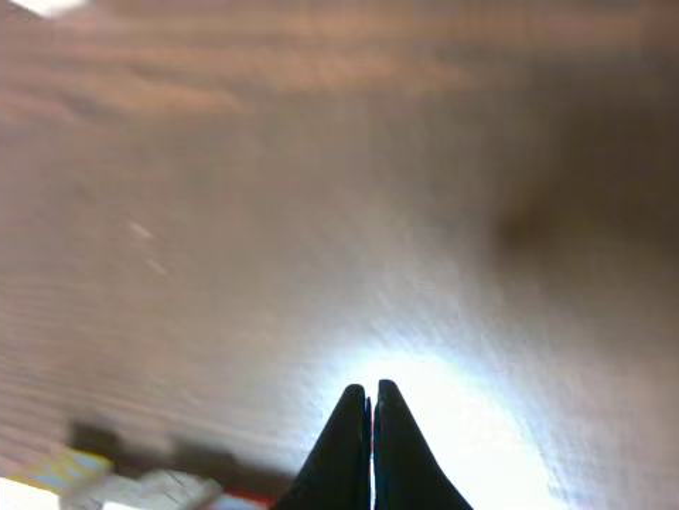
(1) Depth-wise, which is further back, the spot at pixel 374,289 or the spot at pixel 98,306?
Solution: The spot at pixel 98,306.
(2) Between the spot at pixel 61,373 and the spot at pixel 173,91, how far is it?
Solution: Approx. 0.144 metres.
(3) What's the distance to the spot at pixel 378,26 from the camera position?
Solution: Approx. 0.165 metres.
